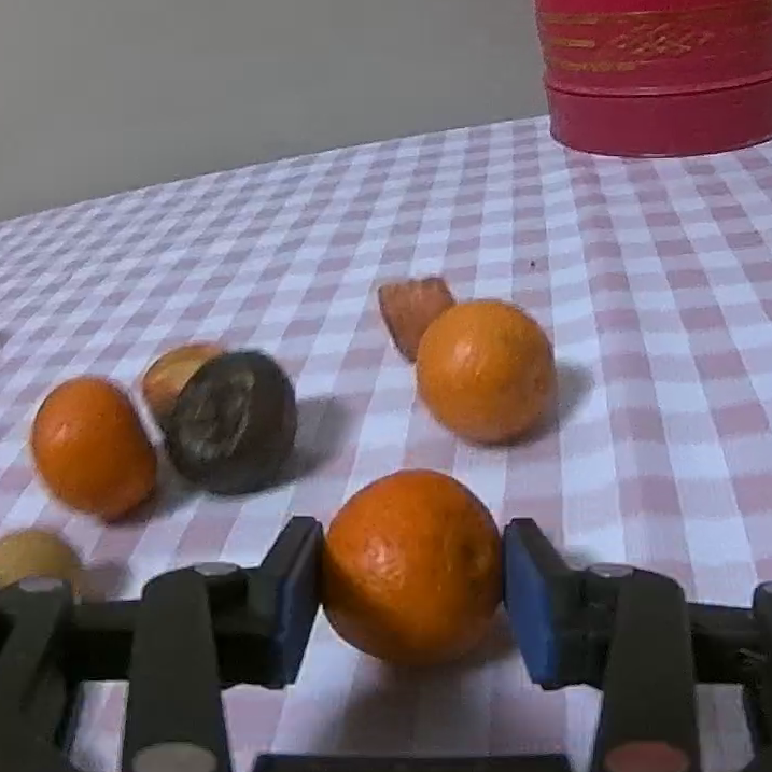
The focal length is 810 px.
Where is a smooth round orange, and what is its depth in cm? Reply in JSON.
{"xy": [411, 574], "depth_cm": 12.4}
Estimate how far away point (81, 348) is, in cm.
33.2
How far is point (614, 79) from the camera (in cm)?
38.6
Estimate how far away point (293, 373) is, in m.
0.275
